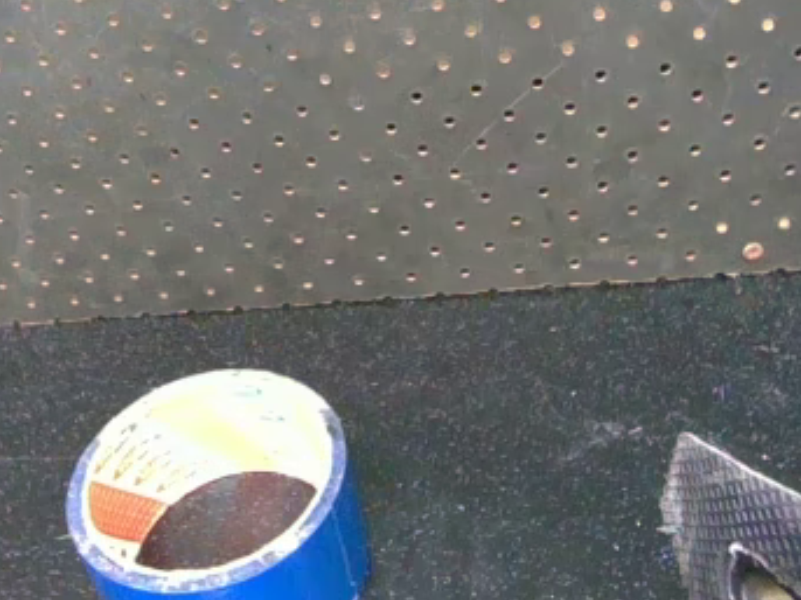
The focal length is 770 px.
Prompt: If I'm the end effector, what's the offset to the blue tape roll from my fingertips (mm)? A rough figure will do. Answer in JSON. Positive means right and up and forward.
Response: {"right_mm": -8, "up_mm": -119, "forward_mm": 66}

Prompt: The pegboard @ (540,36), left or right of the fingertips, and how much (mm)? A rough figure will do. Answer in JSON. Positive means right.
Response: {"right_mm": 87}

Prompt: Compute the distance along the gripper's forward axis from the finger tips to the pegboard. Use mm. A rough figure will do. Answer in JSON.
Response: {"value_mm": 239}

